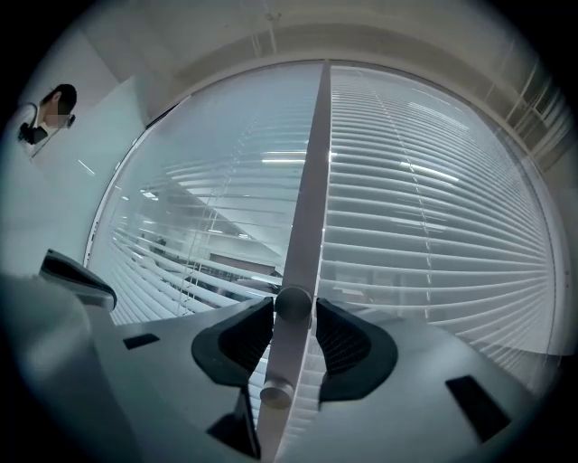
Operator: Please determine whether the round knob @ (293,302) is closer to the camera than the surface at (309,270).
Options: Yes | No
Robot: Yes
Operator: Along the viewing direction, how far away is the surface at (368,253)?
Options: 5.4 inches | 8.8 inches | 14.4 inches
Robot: 5.4 inches
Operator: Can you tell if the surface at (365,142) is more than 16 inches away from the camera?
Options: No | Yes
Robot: No
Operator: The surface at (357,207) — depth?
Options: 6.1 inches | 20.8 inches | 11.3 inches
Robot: 6.1 inches
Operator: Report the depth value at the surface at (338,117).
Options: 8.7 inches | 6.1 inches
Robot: 8.7 inches
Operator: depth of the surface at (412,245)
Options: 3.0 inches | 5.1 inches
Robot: 5.1 inches
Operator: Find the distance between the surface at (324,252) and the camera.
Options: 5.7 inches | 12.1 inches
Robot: 5.7 inches
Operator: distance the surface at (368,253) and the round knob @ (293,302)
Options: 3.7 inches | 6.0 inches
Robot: 3.7 inches
